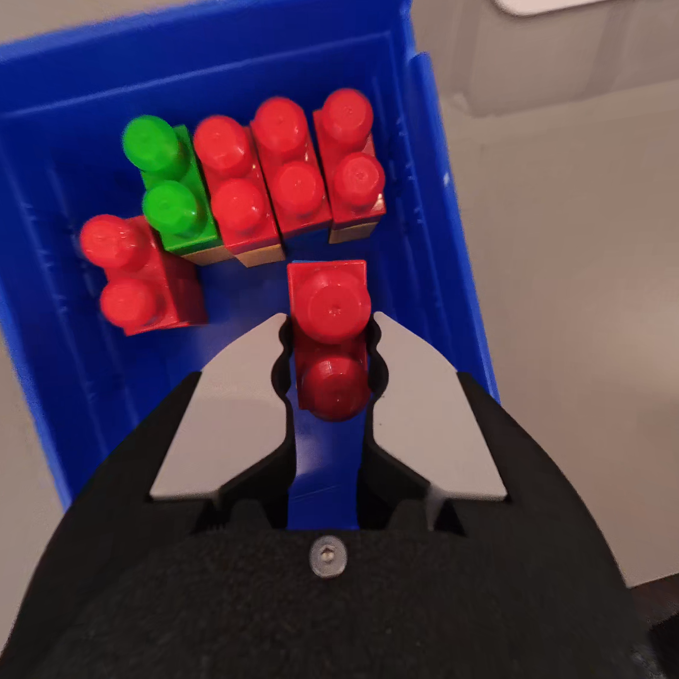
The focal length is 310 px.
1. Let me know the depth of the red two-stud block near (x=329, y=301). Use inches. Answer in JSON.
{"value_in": 4.3}
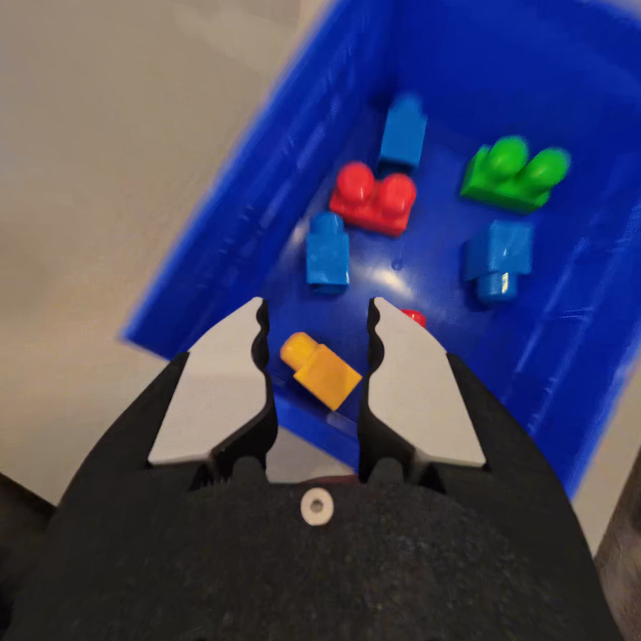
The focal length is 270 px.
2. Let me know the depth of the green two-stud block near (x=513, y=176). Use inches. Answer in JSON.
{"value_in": 8.6}
